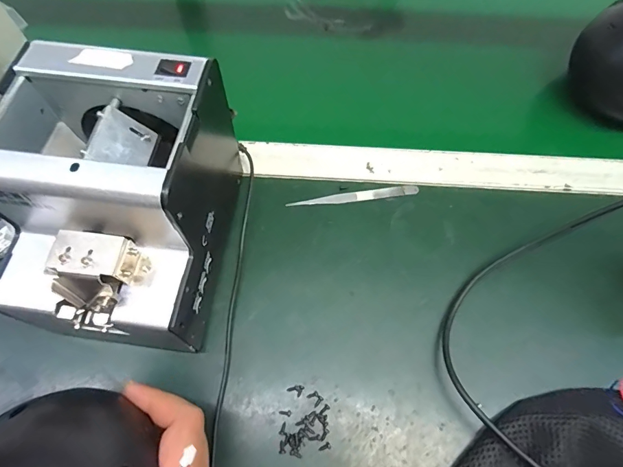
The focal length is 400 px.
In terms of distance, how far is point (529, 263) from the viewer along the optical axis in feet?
1.200

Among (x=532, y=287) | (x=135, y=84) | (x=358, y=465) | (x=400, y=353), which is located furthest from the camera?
(x=532, y=287)

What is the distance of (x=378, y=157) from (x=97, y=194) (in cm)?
26.7

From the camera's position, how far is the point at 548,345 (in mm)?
332

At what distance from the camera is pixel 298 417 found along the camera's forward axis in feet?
0.988

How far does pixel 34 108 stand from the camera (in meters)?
0.271

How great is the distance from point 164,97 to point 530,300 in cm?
34.0

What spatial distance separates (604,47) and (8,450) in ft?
1.887

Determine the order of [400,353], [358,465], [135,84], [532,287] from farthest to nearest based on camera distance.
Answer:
[532,287] > [400,353] > [358,465] > [135,84]

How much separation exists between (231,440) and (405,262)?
0.204 m

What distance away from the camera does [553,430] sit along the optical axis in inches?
10.80

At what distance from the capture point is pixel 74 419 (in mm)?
215

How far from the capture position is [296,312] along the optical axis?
0.337 meters

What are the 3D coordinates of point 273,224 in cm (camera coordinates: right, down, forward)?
(-3.6, -0.9, 36.9)

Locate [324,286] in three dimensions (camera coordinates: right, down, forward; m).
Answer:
(0.012, 0.047, 0.347)

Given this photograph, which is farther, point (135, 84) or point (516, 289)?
point (516, 289)

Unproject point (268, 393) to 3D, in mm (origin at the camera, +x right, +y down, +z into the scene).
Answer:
(-33, 125, 309)

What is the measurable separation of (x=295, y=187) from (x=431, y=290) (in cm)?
16.1

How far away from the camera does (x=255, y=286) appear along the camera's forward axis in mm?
342

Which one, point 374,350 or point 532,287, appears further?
point 532,287

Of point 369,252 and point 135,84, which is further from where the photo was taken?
point 369,252

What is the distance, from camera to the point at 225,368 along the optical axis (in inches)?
12.36

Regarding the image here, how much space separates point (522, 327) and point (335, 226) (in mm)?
184
